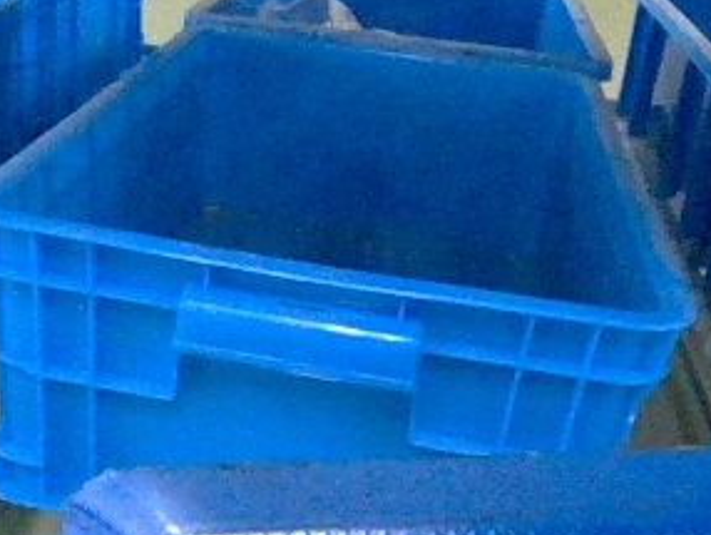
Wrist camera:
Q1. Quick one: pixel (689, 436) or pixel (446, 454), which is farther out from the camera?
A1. Between pixel (446, 454) and pixel (689, 436), the greater distance from the camera belongs to pixel (689, 436).

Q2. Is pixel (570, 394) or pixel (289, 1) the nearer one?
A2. For pixel (570, 394) versus pixel (289, 1), closer to the camera is pixel (570, 394).

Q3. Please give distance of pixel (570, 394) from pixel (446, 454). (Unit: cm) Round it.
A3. Measured in 3D, the distance from pixel (570, 394) to pixel (446, 454) is 7 cm.

